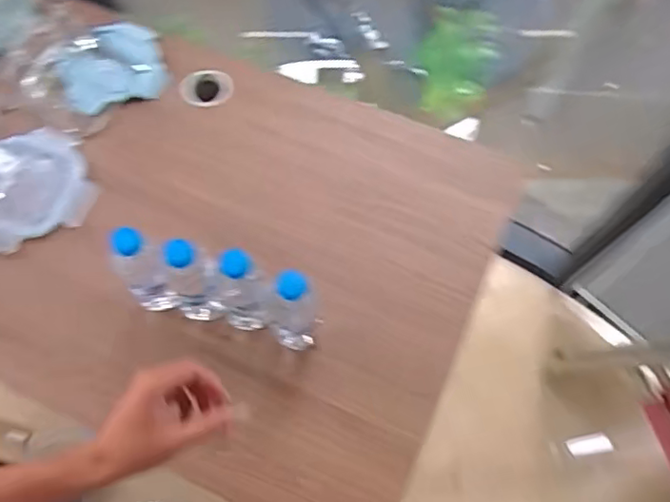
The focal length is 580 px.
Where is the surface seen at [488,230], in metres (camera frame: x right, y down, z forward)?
(0.221, -0.028, 0.854)

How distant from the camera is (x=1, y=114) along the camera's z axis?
0.83m

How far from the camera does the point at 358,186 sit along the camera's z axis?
2.773 feet

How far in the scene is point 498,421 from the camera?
1232mm

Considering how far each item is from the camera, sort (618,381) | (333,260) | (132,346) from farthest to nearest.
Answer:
(618,381) > (333,260) > (132,346)

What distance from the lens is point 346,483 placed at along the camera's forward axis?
68.3cm

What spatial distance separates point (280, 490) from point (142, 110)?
577 mm

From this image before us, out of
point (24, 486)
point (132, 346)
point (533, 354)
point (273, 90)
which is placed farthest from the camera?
point (533, 354)

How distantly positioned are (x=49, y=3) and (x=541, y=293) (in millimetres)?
1221

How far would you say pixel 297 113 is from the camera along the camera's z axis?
2.859ft

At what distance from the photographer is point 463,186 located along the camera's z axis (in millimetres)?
872

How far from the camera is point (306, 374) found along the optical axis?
73.0 centimetres

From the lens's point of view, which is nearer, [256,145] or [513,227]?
[256,145]

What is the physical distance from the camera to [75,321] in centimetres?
71.5

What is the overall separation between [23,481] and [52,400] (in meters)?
0.28

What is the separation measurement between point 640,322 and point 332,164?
911 mm

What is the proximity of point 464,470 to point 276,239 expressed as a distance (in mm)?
774

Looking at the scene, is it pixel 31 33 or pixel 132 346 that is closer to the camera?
pixel 132 346

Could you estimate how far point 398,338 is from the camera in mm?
742

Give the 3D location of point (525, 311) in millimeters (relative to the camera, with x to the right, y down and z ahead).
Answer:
(483, 155, 1490)

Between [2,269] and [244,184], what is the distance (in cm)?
34.4

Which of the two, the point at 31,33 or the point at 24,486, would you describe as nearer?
the point at 24,486

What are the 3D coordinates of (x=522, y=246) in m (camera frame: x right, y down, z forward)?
(0.483, -0.009, 1.531)
